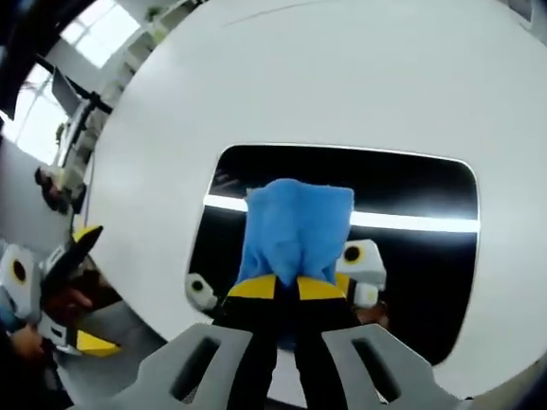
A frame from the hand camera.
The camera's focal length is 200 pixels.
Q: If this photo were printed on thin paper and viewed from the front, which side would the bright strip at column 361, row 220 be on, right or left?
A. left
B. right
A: B
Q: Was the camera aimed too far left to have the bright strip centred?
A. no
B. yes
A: B
